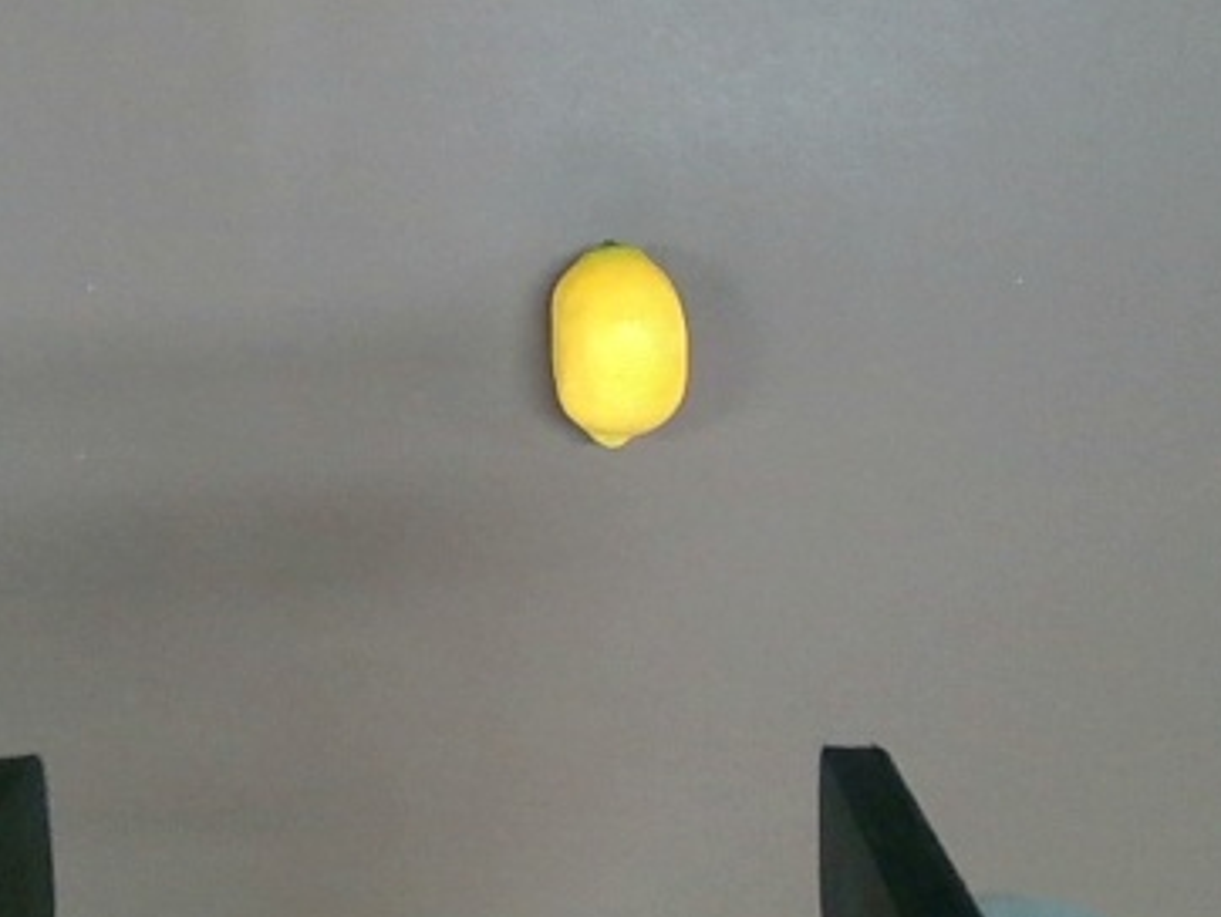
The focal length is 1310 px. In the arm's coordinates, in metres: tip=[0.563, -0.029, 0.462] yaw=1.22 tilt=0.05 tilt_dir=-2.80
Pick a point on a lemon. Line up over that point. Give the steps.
Lemon: at (622, 345)
Where the gripper would land: (518, 345)
Gap right in the image ~ 0.046 m
Gap up in the image ~ 0.006 m
Image right, in the arm's axes = (cos(yaw), sin(yaw)) = (cos(1.22), sin(1.22)) = (0.344, 0.939)
Image up, in the arm's axes = (-sin(yaw), cos(yaw)) = (-0.939, 0.344)
Move = gap right * image right + gap up * image up = 0.046 * (0.344, 0.939) + 0.006 * (-0.939, 0.344) = (0.010, 0.045) m
Goal = tip + move = (0.563, -0.029) + (0.010, 0.045) = (0.573, 0.016) m
Length of the move = sqrt(0.010**2 + 0.045**2) = 0.046 m
Already lined up (within 0.02 m)? 0.046 >= 0.02, so no
